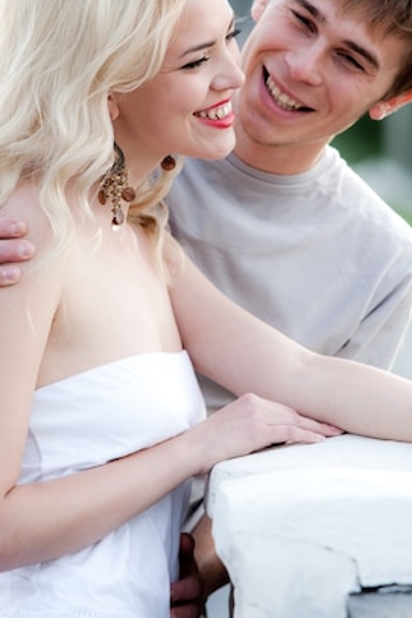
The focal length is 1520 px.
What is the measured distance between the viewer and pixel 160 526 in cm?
262

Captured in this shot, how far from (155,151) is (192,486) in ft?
2.17

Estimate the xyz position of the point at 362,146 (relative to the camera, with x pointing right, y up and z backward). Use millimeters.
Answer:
(3014, 3130, -29115)

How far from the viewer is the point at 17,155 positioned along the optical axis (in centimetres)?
263

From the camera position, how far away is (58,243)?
253 cm

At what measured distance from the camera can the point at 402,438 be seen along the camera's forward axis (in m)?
2.66

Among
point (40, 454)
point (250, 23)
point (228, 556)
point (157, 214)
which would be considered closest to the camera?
point (228, 556)

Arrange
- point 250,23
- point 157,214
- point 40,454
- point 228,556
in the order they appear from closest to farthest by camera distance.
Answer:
point 228,556 → point 40,454 → point 157,214 → point 250,23

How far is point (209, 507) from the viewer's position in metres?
2.34

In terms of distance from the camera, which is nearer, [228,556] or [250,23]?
[228,556]

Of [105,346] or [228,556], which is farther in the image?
[105,346]

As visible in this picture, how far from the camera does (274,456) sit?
2.47m

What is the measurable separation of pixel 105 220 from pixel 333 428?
1.84ft

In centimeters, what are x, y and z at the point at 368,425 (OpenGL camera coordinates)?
(29, -21, -270)

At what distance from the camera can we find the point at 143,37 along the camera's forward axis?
2.65m

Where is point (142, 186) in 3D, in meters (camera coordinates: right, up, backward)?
(-0.13, 0.24, -2.97)

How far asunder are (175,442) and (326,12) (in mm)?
1325

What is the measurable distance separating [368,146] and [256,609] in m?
27.6

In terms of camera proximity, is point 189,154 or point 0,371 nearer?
point 0,371

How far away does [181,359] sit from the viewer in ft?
9.12

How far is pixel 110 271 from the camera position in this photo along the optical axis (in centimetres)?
269

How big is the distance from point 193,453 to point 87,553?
242 millimetres

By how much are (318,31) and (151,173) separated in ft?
2.17
